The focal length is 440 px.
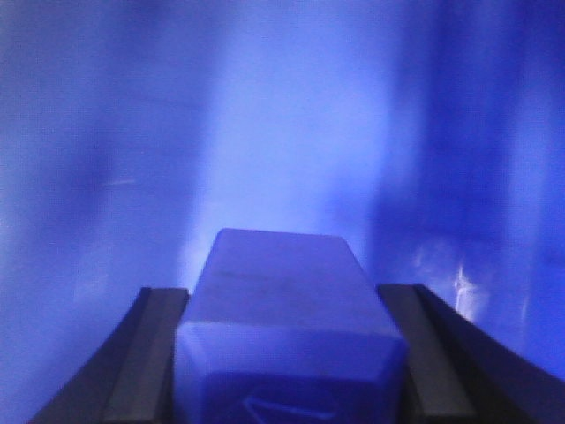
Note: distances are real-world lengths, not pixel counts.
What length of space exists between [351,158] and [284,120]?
51 millimetres

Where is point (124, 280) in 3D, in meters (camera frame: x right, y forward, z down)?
(-0.096, 0.268, 0.050)

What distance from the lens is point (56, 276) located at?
0.923 ft

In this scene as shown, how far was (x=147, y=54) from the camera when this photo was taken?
0.897 ft

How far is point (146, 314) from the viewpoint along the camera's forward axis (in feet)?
0.305

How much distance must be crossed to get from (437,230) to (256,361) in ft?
0.788

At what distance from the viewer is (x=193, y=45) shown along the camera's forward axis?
0.912 feet

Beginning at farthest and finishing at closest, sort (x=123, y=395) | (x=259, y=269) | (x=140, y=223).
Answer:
(x=140, y=223) → (x=259, y=269) → (x=123, y=395)

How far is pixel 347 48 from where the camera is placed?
289mm

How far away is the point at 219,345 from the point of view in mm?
75

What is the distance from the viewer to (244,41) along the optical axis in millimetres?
282

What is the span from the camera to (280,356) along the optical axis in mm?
74

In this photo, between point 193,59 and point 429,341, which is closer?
point 429,341

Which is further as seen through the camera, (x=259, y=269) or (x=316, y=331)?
(x=259, y=269)

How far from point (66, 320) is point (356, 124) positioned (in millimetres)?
224

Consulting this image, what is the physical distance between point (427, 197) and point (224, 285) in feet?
0.746

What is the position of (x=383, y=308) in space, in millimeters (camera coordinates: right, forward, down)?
(19, 84, 21)

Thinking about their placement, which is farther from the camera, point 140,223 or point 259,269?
point 140,223

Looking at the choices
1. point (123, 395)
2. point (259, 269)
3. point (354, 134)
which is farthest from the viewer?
point (354, 134)

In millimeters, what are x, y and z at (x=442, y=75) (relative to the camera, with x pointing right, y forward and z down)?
(106, 295, -82)

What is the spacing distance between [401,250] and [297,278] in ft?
0.678

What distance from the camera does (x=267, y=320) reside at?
3.05 inches

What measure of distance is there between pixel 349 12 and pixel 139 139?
0.158 metres
